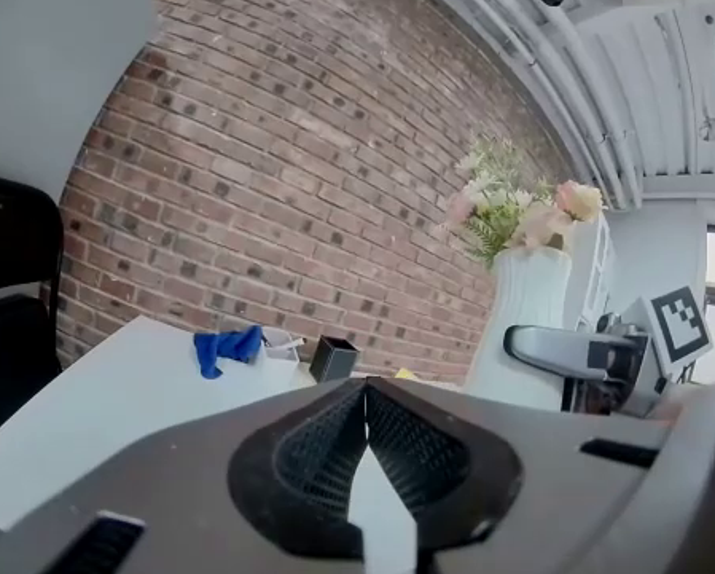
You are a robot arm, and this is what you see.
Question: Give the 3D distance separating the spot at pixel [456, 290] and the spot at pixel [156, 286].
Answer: approximately 1.063 m

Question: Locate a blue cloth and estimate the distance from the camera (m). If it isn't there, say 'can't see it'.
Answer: [223, 349], 0.548 m

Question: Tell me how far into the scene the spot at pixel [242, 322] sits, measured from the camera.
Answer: approximately 0.666 m

